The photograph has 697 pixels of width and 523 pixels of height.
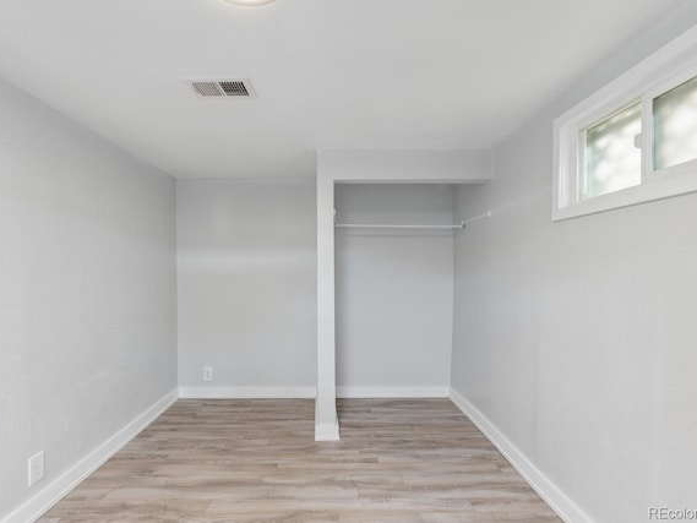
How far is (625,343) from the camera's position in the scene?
1702 mm

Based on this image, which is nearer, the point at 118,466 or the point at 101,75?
the point at 101,75

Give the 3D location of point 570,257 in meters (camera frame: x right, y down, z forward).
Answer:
(1.13, -0.02, 2.07)

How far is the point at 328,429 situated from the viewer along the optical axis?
3.04 metres

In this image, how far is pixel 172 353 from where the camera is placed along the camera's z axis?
3841mm

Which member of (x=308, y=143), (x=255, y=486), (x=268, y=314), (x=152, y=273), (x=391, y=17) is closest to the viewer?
(x=391, y=17)

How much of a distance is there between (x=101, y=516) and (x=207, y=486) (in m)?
0.55

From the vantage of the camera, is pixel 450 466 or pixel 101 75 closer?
pixel 101 75

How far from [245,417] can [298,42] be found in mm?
3046

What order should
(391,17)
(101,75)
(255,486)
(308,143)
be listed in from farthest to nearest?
(308,143), (255,486), (101,75), (391,17)

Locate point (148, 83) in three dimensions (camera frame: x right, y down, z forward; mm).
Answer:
(-973, -864, 1890)

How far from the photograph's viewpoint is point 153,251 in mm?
3454

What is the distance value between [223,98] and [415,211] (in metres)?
2.43

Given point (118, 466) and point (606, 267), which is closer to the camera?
point (606, 267)

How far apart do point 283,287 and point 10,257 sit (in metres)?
2.39

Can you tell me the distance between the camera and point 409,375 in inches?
160

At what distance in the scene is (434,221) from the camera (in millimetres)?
4082

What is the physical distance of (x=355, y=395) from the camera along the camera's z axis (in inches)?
159

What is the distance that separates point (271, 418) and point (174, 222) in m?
2.13

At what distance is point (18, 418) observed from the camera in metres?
1.91

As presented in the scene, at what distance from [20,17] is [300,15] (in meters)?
1.01

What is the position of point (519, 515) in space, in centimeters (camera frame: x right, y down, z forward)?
(90, 134, 212)

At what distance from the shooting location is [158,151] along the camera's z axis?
118 inches
